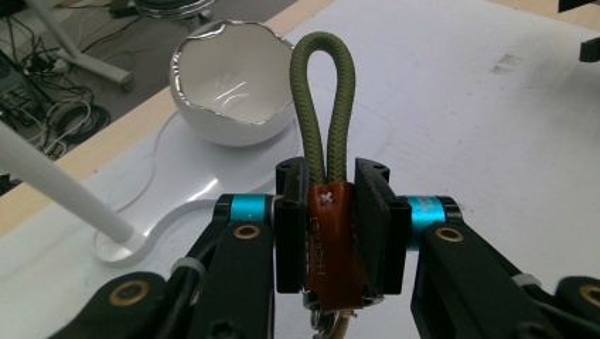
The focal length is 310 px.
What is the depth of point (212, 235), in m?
0.078
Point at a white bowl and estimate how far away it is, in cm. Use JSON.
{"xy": [234, 92], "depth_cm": 35.6}
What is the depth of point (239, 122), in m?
0.281
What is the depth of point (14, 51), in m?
1.615
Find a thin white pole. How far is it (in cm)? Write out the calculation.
Position in the image: (57, 188)
Edges: (55, 203), (73, 179)
Size in pixels = sqrt((73 - 55)^2 + (203 - 179)^2) = 30 px
Physical size ≈ 2.1 cm
Depth = focal length * physical size / size in pixels = 310 * 2.1 / 30 = 21.7 cm
